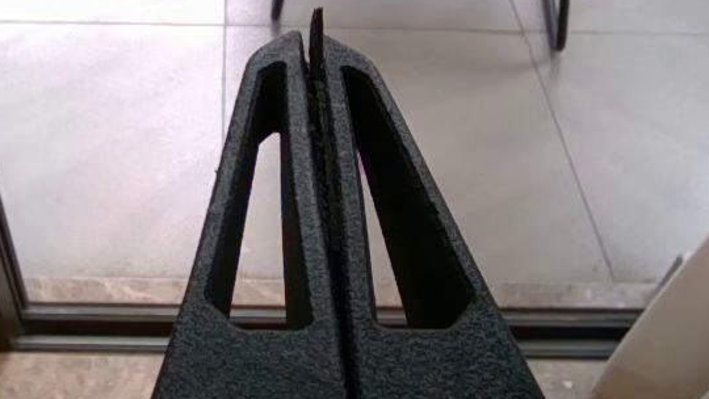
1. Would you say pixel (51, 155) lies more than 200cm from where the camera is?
no
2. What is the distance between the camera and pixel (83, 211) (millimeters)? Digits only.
1359
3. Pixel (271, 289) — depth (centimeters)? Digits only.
123.8
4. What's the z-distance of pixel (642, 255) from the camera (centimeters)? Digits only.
145.6
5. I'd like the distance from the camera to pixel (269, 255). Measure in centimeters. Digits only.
127.2
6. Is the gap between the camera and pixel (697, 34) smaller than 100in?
yes
